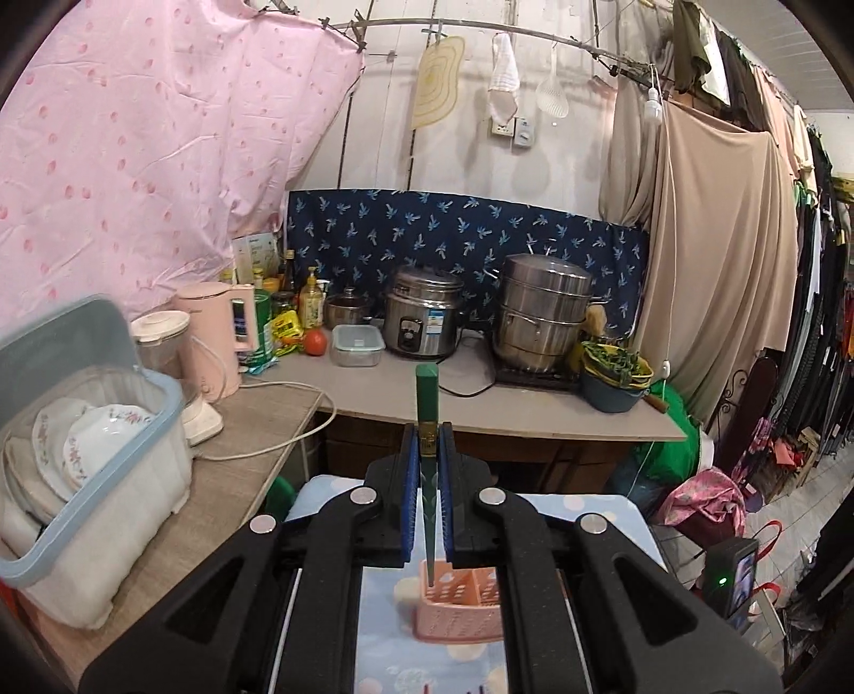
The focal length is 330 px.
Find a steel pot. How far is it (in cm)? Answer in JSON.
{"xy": [529, 343], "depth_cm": 90.5}
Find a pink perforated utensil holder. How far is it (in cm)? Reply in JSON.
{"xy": [460, 610], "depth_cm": 24.9}
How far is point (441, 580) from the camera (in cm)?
31.7
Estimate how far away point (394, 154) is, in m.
1.134
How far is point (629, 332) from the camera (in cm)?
110.8
